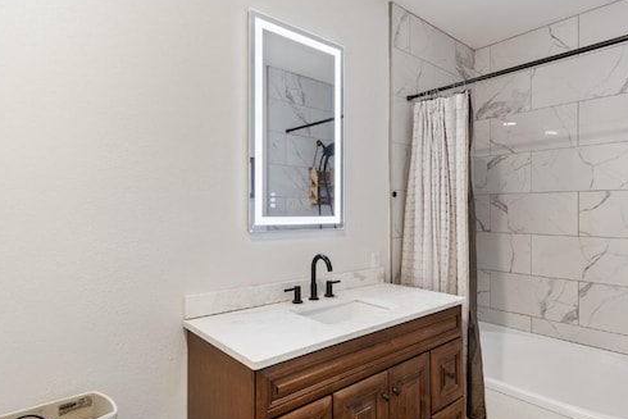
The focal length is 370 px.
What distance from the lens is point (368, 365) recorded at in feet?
4.45

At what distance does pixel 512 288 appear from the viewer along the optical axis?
2.67m

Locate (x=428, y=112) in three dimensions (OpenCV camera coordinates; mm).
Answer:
(675, -571, 2191)

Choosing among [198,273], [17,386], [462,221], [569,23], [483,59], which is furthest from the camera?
[483,59]

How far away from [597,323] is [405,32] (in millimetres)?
2179

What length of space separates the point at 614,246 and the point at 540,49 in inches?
55.0

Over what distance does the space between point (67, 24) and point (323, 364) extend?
140cm

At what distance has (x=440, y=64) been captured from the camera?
262 cm

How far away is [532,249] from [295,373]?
2.14 metres

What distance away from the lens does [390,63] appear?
7.48 ft

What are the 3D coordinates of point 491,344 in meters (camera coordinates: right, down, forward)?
(1.27, 0.96, 2.63)

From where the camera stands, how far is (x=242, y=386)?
1.11 m

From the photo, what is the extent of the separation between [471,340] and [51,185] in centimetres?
204

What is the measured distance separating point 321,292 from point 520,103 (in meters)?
2.02

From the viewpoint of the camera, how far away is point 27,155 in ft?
3.73

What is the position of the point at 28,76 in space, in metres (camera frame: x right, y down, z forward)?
(-0.88, -0.41, 1.14)

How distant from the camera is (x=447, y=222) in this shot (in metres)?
2.08

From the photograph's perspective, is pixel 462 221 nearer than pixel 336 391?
No

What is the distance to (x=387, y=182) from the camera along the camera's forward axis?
2.25 m

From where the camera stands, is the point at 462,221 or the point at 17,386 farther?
the point at 462,221

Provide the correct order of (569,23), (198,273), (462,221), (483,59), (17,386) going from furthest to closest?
(483,59), (569,23), (462,221), (198,273), (17,386)

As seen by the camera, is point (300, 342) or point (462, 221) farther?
point (462, 221)

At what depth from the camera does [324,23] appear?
1.94 metres
